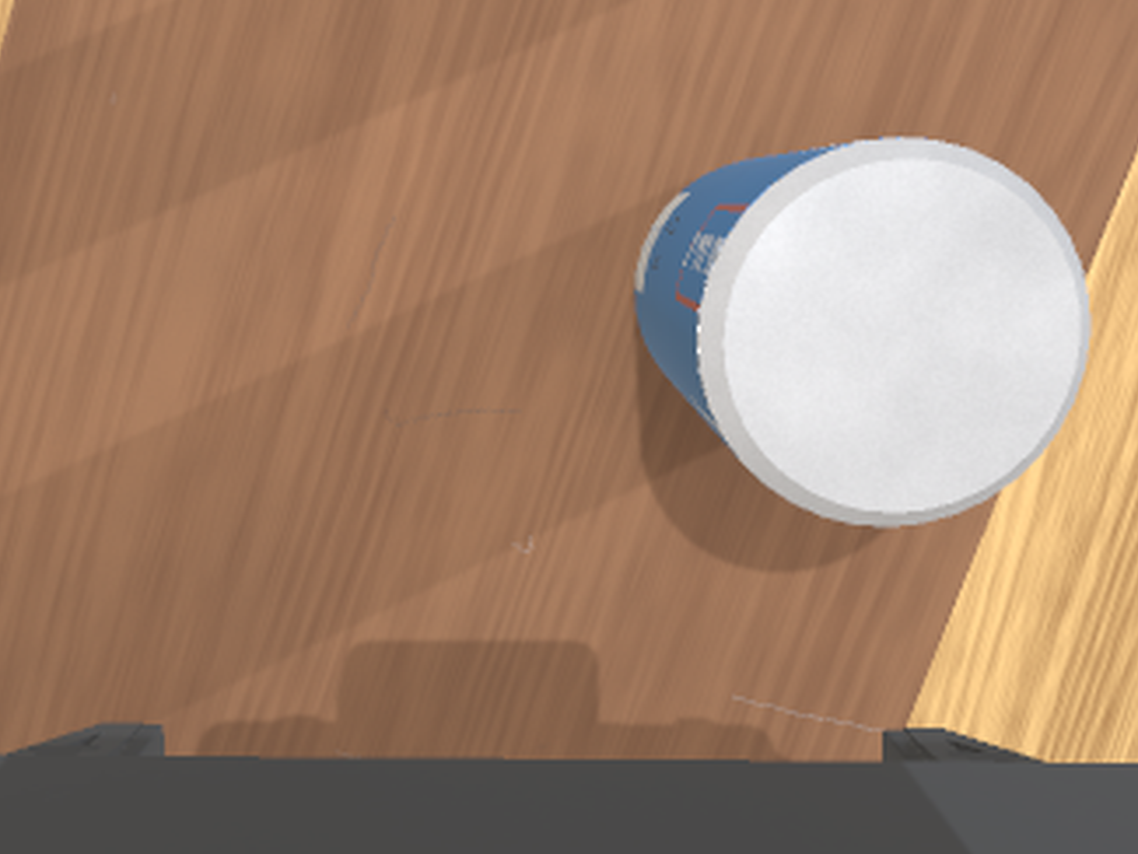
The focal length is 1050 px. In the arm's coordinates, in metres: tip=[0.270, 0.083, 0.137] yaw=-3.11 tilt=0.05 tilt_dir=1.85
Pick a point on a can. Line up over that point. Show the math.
Can: pixel (870, 323)
Spot straight below the gripper: (514, 417)
Gap right in the picture ≈ 0.065 m
Gap up in the picture ≈ 0.040 m
Picture right, in the arm's axes = (cos(yaw), sin(yaw)) = (cos(-3.11), sin(-3.11)) = (-1.000, -0.032)
Picture up, in the arm's axes = (-sin(yaw), cos(yaw)) = (0.032, -1.000)
Move = gap right * picture right + gap up * picture up = 0.065 * (-1.000, -0.032) + 0.040 * (0.032, -1.000) = (-0.064, -0.042) m
Goal = tip + move = (0.270, 0.083) + (-0.064, -0.042) = (0.206, 0.041) m
Distance to move = sqrt((-0.064)^2 + (-0.042)^2) = 0.077 m
Lined up before moving (within 0.02 m)? 0.077 >= 0.02, so no
